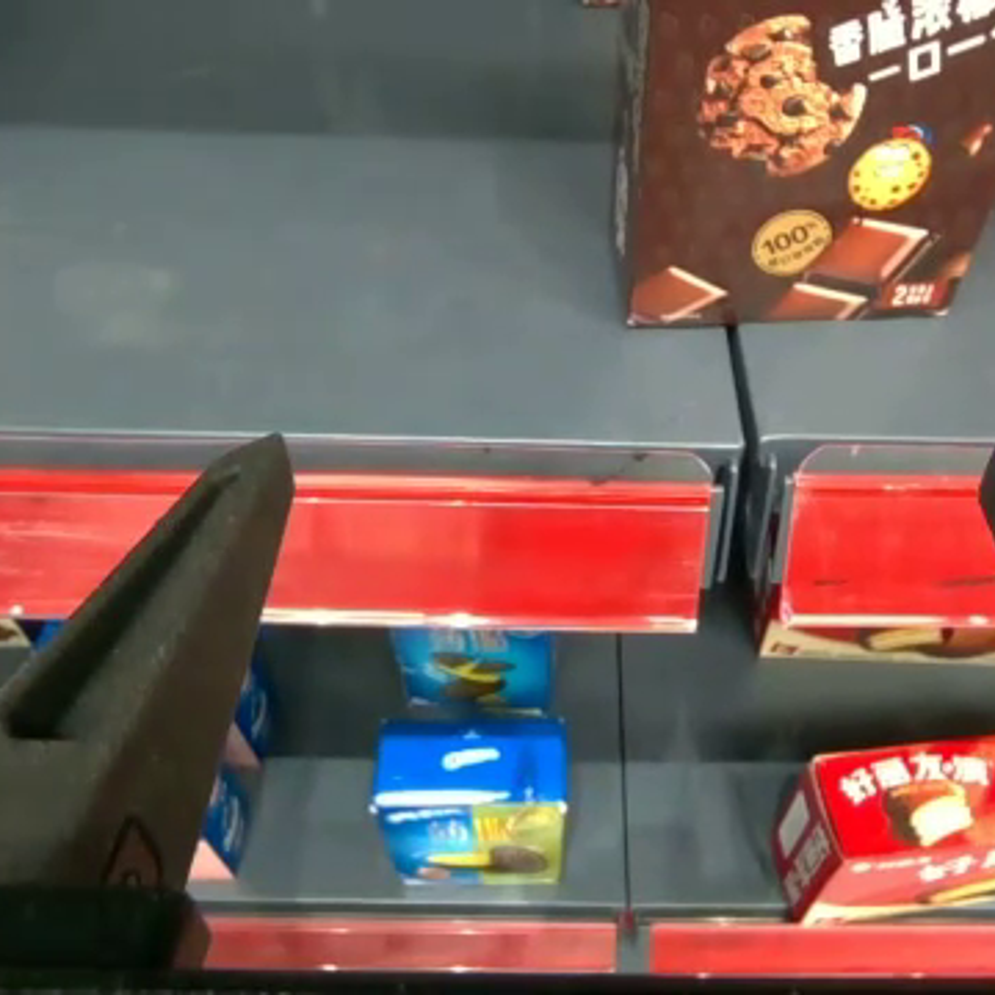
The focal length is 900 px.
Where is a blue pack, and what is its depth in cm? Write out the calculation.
Pixel: (468, 775)
Edges: (374, 801), (565, 801)
Size in pixels = 565 - 374 = 191 px
Real size ~ 9.8 cm
Depth = focal length * real size / size in pixels = 900 * 9.8 / 191 = 46.2 cm
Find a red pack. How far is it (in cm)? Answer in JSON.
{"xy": [943, 825], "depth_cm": 47.2}
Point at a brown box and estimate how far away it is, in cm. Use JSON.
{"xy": [825, 114], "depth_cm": 20.3}
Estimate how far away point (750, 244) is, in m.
0.229
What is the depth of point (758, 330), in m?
0.247
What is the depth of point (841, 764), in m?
0.492
